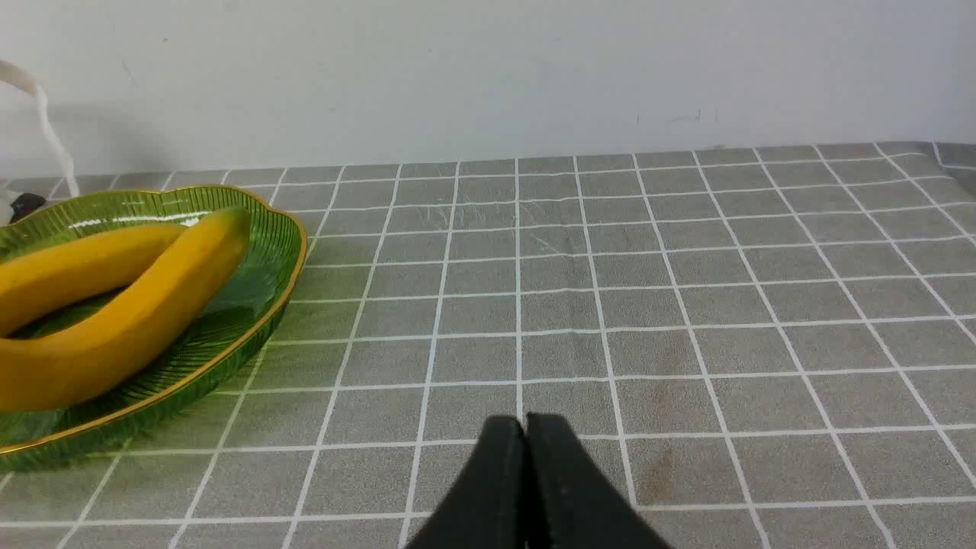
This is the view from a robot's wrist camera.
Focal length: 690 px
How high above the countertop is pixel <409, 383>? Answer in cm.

Its height is 0 cm.

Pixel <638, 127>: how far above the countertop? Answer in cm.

Its height is 2 cm.

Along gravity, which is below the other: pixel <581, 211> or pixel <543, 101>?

It's pixel <581, 211>.

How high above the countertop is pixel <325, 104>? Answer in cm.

Its height is 5 cm.

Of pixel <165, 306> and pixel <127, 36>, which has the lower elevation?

It's pixel <165, 306>.

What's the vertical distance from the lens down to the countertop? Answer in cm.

The camera is at 25 cm.

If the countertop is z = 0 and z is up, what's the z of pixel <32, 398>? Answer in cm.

Its height is 4 cm.

